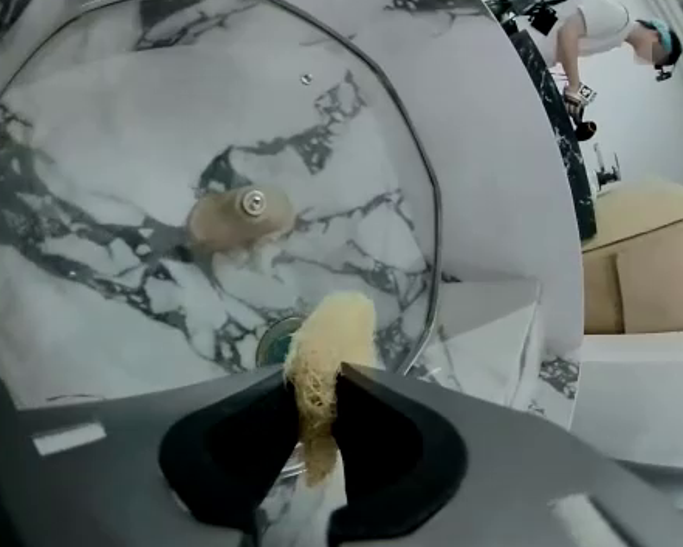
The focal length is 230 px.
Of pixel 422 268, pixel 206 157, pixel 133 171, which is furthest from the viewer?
pixel 422 268

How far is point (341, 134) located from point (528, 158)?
0.18 meters

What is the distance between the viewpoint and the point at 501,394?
0.398 ft

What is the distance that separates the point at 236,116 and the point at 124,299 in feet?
0.51

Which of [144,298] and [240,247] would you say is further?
[240,247]

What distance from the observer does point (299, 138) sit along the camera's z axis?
0.612 feet

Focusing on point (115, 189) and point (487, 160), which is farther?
point (487, 160)

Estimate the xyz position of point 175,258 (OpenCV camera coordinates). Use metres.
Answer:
(-0.107, -0.009, 0.130)

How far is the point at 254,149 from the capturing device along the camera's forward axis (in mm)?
162

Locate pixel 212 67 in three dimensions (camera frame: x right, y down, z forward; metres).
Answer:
(-0.104, -0.169, 0.134)

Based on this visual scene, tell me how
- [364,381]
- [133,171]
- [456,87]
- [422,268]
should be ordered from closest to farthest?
[364,381] → [133,171] → [456,87] → [422,268]

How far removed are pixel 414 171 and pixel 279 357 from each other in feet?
0.77

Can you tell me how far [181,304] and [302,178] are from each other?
5.38 inches

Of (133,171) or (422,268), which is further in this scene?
(422,268)

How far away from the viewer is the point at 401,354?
0.20 meters

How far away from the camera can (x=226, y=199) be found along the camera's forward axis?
0.414ft

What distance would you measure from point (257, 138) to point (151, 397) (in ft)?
0.60

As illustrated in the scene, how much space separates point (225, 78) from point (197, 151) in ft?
0.25

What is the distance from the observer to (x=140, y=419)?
0.05 m

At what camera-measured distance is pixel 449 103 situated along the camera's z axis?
0.590ft

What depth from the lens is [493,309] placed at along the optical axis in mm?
197

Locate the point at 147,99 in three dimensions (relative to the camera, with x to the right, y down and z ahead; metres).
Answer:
(-0.137, -0.122, 0.108)

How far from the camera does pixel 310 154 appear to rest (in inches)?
7.62
